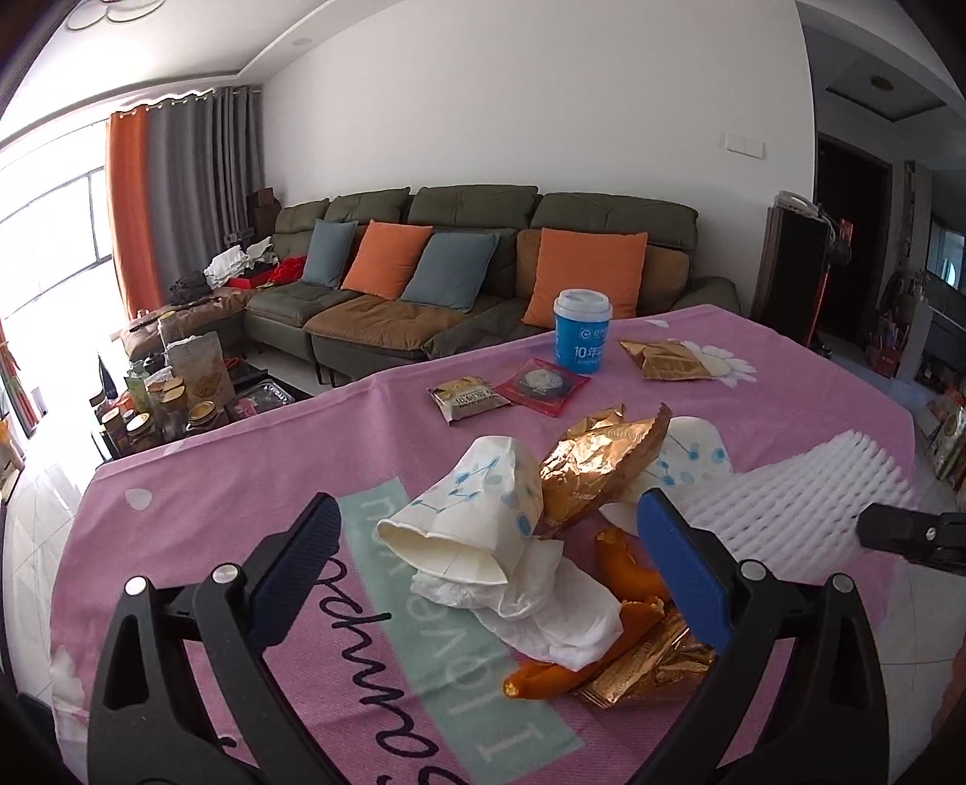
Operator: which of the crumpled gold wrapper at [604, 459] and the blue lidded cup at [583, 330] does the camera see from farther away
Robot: The blue lidded cup
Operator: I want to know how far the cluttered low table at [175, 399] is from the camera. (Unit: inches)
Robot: 26.1in
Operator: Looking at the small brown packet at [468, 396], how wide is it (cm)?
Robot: 5.1cm
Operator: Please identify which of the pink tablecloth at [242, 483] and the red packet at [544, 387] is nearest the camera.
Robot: The pink tablecloth
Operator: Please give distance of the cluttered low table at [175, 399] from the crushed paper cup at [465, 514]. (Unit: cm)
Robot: 90.3cm
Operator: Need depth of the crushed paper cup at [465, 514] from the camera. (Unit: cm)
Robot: 15.5cm
